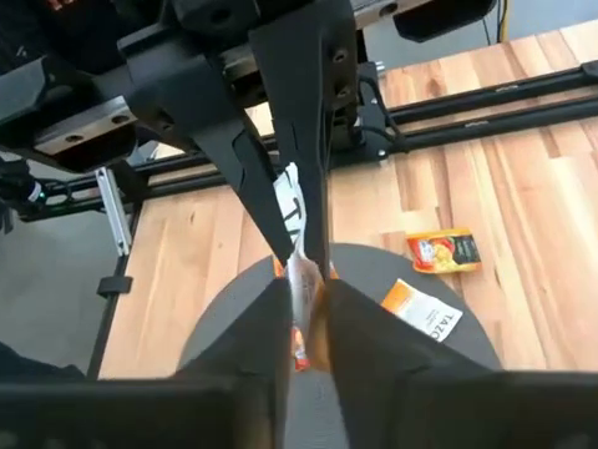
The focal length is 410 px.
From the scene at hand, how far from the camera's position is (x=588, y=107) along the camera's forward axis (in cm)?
53.2

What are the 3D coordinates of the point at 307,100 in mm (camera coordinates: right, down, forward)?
(2, -36, 120)

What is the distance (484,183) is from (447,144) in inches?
3.26

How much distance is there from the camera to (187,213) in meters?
0.650

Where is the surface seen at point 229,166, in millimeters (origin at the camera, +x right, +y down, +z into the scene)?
(-22, -18, 124)

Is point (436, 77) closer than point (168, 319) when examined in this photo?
No

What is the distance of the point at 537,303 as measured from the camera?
440mm

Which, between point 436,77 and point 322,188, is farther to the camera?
point 436,77

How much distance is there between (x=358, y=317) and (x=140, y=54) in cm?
10.4

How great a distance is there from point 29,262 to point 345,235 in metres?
1.986

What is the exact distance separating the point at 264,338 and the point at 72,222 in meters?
2.247

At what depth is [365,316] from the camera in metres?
0.082

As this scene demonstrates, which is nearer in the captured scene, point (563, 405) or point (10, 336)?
point (563, 405)

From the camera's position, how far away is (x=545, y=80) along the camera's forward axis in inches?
22.34

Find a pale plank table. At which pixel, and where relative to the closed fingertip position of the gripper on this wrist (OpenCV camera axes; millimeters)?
(574,187), offset (321, -62, 387)

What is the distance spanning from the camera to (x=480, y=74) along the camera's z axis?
628 mm

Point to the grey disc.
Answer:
[232,317]

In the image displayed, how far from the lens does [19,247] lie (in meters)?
2.015

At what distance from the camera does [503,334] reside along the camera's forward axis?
0.432 metres
